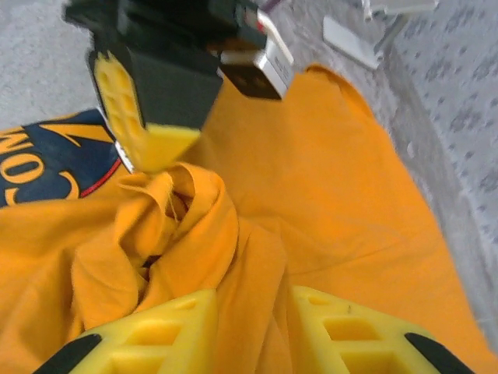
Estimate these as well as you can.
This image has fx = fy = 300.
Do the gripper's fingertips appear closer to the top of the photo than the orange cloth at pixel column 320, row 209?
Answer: no
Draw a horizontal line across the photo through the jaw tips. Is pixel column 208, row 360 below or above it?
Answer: below
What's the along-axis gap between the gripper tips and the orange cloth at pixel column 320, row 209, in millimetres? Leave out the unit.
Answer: 181
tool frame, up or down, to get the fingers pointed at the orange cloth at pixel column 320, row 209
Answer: down
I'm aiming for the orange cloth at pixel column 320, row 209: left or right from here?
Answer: right
